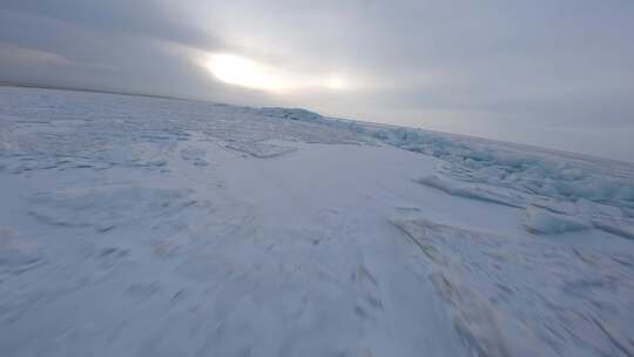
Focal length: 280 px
Estimate depth: the ice chunk seen at (552, 221). (Unit: m) -> About 3.98 metres.
